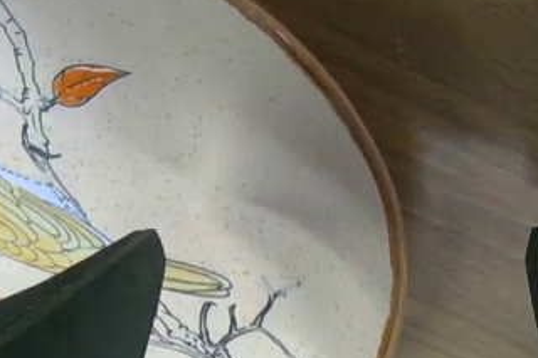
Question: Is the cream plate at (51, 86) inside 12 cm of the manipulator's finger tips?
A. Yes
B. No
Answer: A.

